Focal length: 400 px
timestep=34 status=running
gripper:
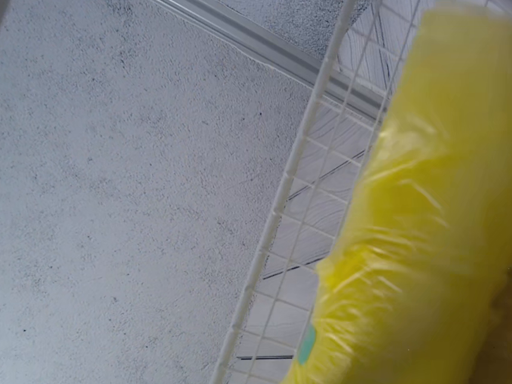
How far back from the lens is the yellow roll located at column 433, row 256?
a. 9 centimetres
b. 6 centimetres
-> a
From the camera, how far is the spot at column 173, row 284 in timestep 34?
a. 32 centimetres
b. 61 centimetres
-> b
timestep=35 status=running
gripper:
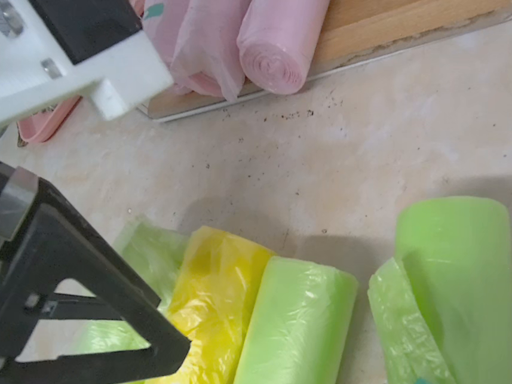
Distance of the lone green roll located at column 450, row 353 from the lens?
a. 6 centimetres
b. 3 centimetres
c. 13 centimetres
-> c
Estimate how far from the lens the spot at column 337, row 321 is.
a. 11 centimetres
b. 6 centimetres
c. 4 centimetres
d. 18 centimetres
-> d
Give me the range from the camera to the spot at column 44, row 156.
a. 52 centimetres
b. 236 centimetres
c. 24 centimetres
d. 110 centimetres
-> a
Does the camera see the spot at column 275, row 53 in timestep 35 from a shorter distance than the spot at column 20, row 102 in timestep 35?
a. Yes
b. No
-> b
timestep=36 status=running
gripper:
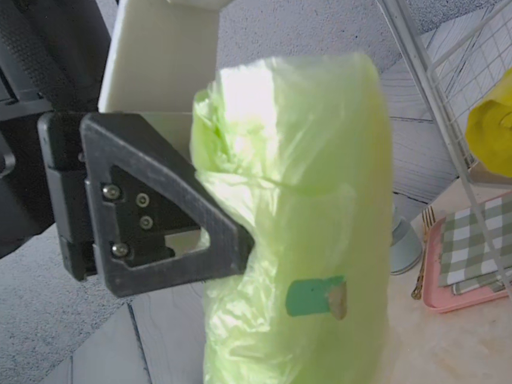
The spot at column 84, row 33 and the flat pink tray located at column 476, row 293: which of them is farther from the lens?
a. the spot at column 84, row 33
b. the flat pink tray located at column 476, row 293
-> b
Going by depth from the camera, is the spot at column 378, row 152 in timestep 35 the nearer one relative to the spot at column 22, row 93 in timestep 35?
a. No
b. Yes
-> a
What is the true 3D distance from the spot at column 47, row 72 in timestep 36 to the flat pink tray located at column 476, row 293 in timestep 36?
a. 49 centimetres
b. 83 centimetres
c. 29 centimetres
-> a
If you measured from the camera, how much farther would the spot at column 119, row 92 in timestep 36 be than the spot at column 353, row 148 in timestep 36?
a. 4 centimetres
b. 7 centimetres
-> b
